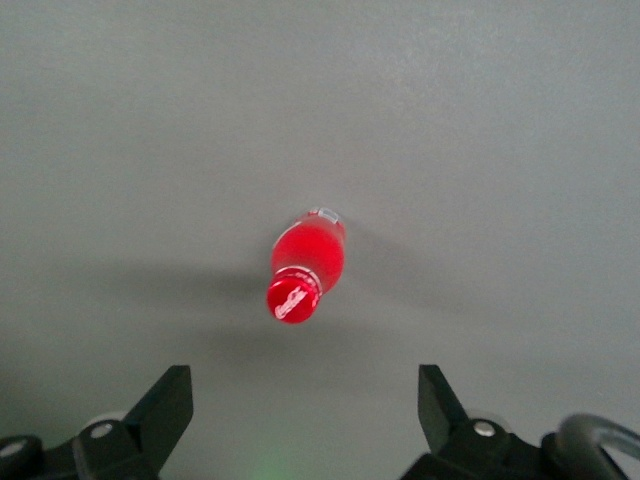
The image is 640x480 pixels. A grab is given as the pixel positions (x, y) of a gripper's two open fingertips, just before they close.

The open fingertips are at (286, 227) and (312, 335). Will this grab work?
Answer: Yes

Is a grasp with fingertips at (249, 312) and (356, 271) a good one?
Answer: Yes

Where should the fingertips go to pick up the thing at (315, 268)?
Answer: [[258, 259], [343, 284]]

